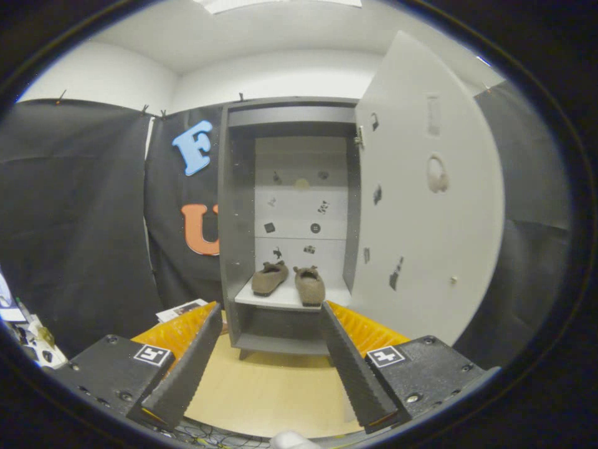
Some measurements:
Operator: How far does the grey cabinet @ <238, 218> lie from the point of view of this shot?
(a) 127.2 cm (b) 27.5 cm (c) 273.3 cm (d) 59.2 cm
Robot: d
Operator: How far does the brown felt slippers @ <310, 289> lie from the point of view of this shot?
(a) 89.5 cm (b) 51.2 cm (c) 156.4 cm (d) 29.3 cm
Robot: b
Operator: How far does the spot at <287, 227> lie from the point of view of this shot?
(a) 162.9 cm (b) 36.0 cm (c) 16.9 cm (d) 76.6 cm
Robot: d
Operator: How far does the spot at <329, 199> lie from the point of view of this shot?
(a) 134.9 cm (b) 75.9 cm
Robot: b
Operator: How far does the spot at <339, 116> lie from the point of view of this shot?
(a) 29.5 cm (b) 47.3 cm
Robot: b
